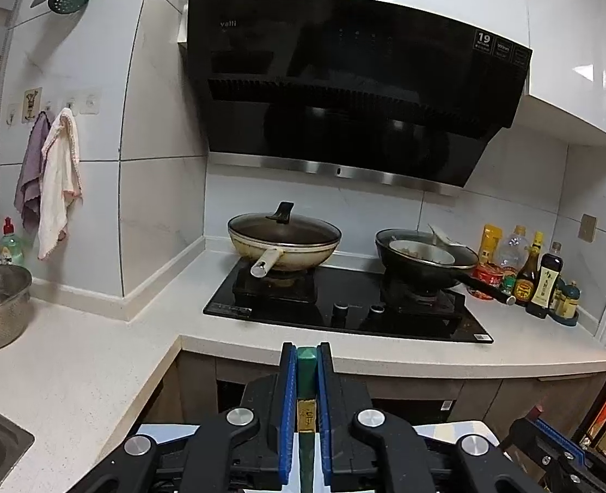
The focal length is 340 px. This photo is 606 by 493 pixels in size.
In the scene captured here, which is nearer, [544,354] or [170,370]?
[170,370]

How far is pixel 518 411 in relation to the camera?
72.3cm

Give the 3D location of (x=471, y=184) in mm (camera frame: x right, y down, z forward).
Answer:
(634, -242, 1140)

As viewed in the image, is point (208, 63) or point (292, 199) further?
point (292, 199)

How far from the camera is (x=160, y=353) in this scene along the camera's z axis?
0.596 meters

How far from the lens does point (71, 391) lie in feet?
1.410

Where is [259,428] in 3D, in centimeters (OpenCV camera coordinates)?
(-1.1, 4.6, 7.6)

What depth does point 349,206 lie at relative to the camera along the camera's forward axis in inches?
46.72

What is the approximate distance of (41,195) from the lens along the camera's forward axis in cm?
57.4

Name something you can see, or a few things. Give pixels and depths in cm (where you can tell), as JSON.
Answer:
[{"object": "green chopstick", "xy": [305, 488]}, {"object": "white counter", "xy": [86, 378], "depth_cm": 47.1}]

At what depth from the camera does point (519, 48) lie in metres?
0.619

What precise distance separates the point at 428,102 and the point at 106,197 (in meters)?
0.799

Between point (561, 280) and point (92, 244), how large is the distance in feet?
4.864

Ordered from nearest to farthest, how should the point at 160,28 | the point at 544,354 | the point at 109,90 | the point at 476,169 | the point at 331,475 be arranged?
1. the point at 331,475
2. the point at 109,90
3. the point at 160,28
4. the point at 544,354
5. the point at 476,169

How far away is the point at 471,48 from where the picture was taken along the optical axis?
65.2 centimetres

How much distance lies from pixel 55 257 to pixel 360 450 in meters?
0.850

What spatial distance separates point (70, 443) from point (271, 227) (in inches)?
27.48

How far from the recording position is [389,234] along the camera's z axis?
1014mm
